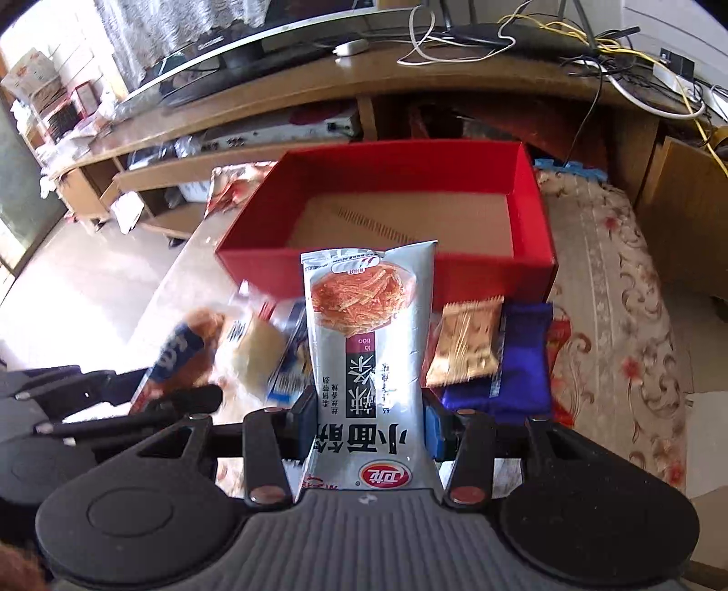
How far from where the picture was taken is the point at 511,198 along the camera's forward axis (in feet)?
1.12

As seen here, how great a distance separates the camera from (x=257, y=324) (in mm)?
248

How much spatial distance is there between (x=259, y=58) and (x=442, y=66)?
51.6 cm

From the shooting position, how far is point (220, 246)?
11.05 inches

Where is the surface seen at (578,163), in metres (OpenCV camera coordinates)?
(0.294, -0.213, 0.370)

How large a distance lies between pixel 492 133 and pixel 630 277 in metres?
0.31

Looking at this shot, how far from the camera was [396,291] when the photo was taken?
13.4 centimetres

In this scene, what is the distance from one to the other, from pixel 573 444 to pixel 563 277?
0.827 feet

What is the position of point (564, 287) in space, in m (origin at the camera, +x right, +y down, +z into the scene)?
(0.178, -0.025, 0.269)

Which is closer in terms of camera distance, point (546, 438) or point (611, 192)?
point (546, 438)

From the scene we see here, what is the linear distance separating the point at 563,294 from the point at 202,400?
28.8cm

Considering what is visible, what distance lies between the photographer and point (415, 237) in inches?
13.23

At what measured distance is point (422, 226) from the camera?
1.127 feet

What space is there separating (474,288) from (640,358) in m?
0.16

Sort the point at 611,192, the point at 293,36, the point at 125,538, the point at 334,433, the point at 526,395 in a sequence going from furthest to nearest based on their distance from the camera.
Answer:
the point at 293,36
the point at 611,192
the point at 526,395
the point at 334,433
the point at 125,538

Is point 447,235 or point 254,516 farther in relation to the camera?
point 447,235

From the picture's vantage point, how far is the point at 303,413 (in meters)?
0.11

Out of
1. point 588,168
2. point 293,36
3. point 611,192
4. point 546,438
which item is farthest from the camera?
point 293,36

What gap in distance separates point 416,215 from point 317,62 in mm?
373

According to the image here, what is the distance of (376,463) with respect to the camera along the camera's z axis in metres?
0.11

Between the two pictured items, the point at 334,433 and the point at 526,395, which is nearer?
the point at 334,433

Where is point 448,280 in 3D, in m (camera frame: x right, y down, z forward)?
(0.059, -0.026, 0.243)

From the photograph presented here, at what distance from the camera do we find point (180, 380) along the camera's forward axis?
0.479 feet
